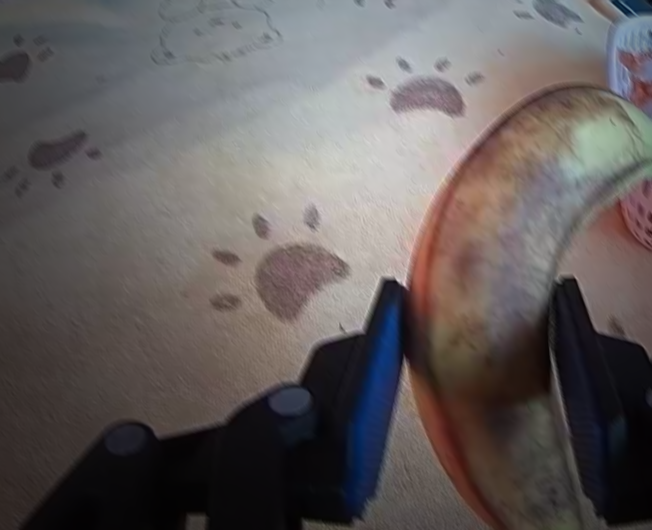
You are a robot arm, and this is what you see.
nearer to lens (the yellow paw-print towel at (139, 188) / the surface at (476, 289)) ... surface at (476, 289)
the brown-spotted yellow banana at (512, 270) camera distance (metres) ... 0.107
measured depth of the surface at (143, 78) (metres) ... 0.367
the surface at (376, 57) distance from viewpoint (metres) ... 0.361
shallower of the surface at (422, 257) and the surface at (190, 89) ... surface at (422, 257)
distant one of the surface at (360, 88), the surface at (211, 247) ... surface at (360, 88)
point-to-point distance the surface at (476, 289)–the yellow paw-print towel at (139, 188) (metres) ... 0.235
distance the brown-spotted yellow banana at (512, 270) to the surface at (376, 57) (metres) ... 0.292
